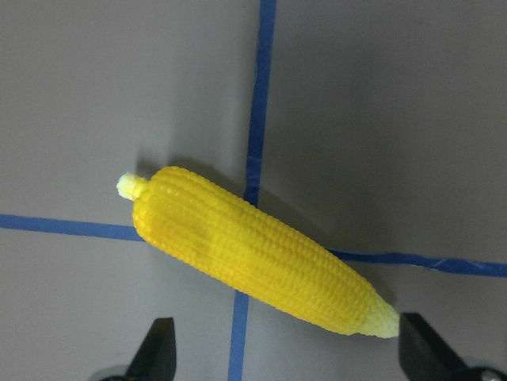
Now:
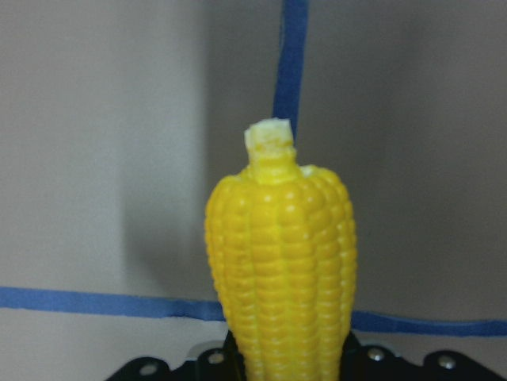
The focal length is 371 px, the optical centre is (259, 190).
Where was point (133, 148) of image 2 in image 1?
[167, 137]
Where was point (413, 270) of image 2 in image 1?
[342, 219]
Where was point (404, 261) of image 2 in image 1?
[335, 213]
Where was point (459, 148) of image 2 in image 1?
[366, 140]
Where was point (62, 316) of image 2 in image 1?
[117, 244]
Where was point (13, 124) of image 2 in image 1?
[97, 122]
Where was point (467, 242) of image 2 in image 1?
[376, 202]
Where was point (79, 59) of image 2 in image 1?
[138, 85]
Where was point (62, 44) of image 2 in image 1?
[129, 76]
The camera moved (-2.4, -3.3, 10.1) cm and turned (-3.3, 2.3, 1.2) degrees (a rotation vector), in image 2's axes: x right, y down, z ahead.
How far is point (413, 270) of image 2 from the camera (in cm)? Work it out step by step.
In image 1: (342, 219)
Lens distortion: small
With the camera's turn undone = (342, 219) rotated by (3.3, -2.3, -1.2) degrees = (327, 196)
Shift in x = 327 - 413 = -86 px
Pixels from centre = 327 - 259 = 68 px
Depth = (focal length * move right - pixels from centre * move ahead) / shift = (371 * (-2.4) - 68 * 10.1) / (-86) = (-890.4 - 686.8) / (-86) = -1577.2 / (-86) = 18.3 cm
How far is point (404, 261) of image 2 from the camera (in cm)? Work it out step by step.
In image 1: (335, 213)
Lens distortion: small
With the camera's turn undone = (335, 213) rotated by (3.3, -2.3, -1.2) degrees = (320, 190)
Shift in x = 320 - 404 = -84 px
Pixels from centre = 320 - 259 = 61 px
Depth = (focal length * move right - pixels from centre * move ahead) / shift = (371 * (-2.4) - 61 * 10.1) / (-84) = (-890.4 - 616.1) / (-84) = -1506.5 / (-84) = 17.9 cm
